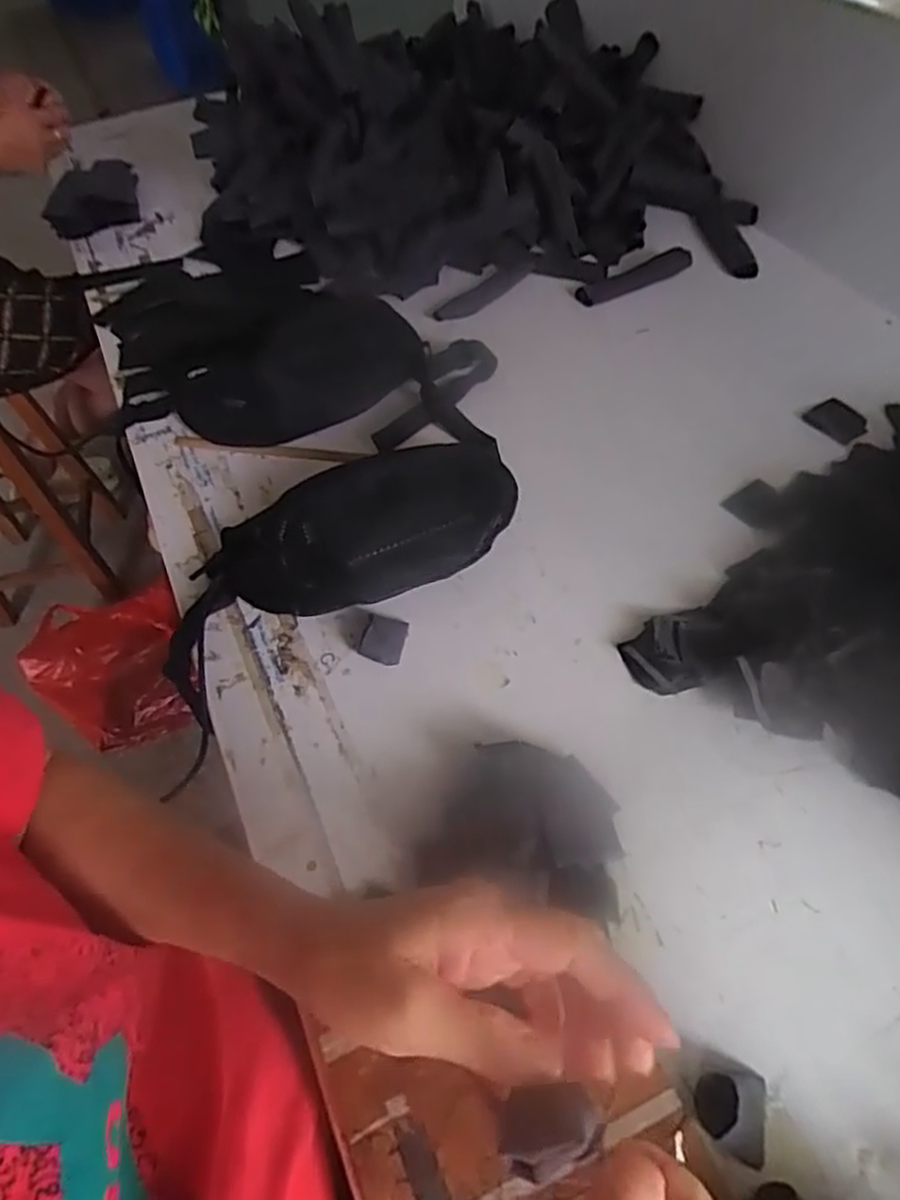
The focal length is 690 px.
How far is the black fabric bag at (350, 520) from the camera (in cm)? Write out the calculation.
Edges: (223, 579), (516, 482)
Real size ≈ 27.5 cm
Size in the image = √((516 − 223)² + (579 − 482)²) = 309 px
Distance from the camera = focal length × real size / size in the image = 690 × 27.5 / 309 = 61.4 cm
